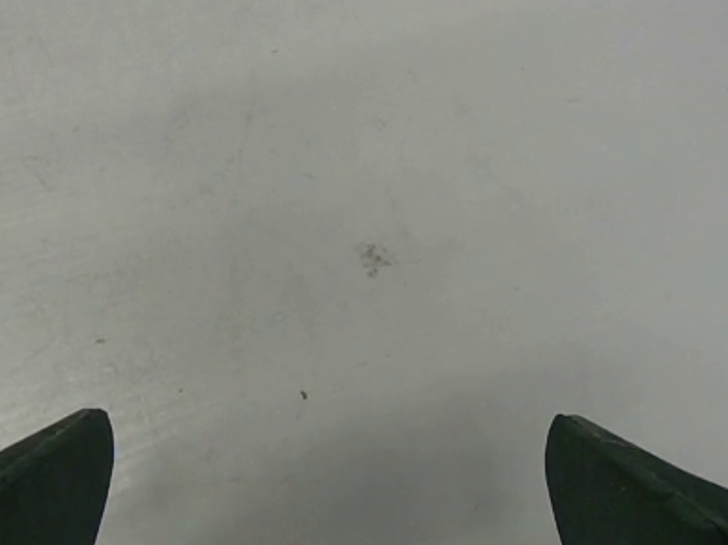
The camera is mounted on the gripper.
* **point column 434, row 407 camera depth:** 233mm.
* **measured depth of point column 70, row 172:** 227mm.
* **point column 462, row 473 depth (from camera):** 230mm.
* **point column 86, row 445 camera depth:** 130mm.
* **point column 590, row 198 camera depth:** 268mm.
